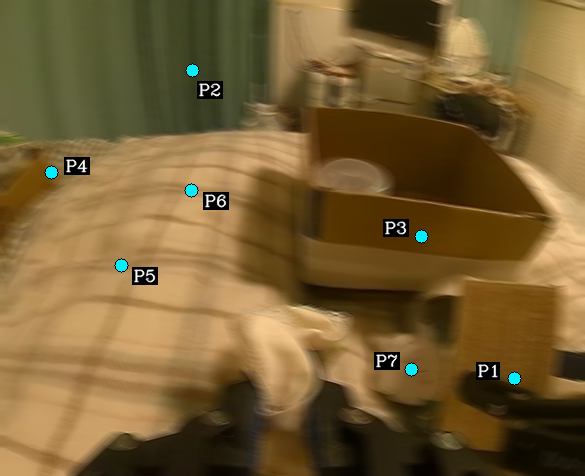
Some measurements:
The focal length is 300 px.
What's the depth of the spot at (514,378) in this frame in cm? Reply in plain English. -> Looking through the camera, the spot at (514,378) is about 12.7 cm away.
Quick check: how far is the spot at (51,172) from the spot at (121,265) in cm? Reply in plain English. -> The segment joining the spot at (51,172) and the spot at (121,265) has a length of 44.1 cm.
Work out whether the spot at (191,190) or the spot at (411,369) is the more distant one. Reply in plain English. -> For the spot at (191,190) versus the spot at (411,369), the deeper object is the spot at (191,190).
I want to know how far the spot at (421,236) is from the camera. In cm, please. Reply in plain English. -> The distance between the camera and the spot at (421,236) comes out to 20.2 cm.
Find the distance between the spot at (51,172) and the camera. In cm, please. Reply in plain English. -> In camera coordinates, the spot at (51,172) has a depth of 43.2 cm.
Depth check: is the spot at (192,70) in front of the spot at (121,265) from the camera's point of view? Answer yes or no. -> No.
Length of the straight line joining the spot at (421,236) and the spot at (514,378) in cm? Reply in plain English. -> Measured point to point, the spot at (421,236) and the spot at (514,378) are 11.6 cm apart.
